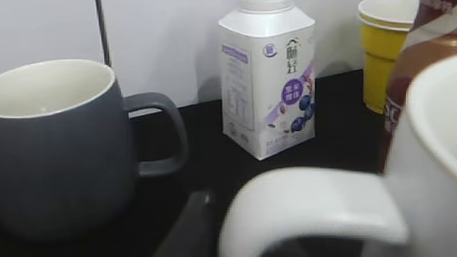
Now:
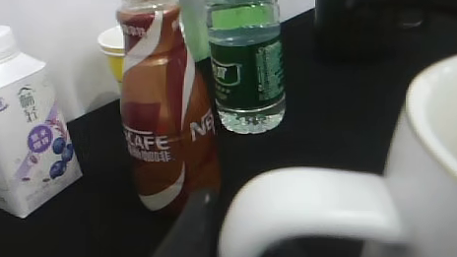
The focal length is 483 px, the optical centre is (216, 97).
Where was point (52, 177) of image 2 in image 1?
[292, 130]
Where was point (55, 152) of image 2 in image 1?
[300, 108]
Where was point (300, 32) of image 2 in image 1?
out of view
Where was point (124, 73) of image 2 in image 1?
[407, 47]
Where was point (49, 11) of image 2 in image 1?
out of view
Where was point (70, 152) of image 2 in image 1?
[311, 111]
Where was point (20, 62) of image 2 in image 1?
[294, 15]
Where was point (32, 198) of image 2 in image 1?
[272, 144]
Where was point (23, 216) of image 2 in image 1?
[259, 158]
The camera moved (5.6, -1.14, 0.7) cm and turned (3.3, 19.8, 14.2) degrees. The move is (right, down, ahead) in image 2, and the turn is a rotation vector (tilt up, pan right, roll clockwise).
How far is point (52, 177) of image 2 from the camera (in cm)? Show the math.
Match in image 1: (292, 130)
Lens distortion: small
With the camera's turn undone = (292, 130) rotated by (-3.3, -19.8, -14.2) degrees = (134, 159)
Disparity in x = 134 − 52 = 82 px
Pixels from centre = 134 − 216 = -82 px
Depth = (focal length × move right − pixels from centre × move ahead) ÷ disparity = (483 × 5.6 − (-82) × 0.7) ÷ 82 = (2704.8 − (-57.4)) ÷ 82 = 2762.2 ÷ 82 = 33.7 cm
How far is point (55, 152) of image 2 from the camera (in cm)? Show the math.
Match in image 1: (300, 108)
Lens distortion: small
With the camera's turn undone = (300, 108) rotated by (-3.3, -19.8, -14.2) degrees = (137, 136)
Disparity in x = 137 − 55 = 82 px
Pixels from centre = 137 − 216 = -79 px
Depth = (focal length × move right − pixels from centre × move ahead) ÷ disparity = (483 × 5.6 − (-79) × 0.7) ÷ 82 = (2704.8 − (-55.3)) ÷ 82 = 2760.1 ÷ 82 = 33.7 cm
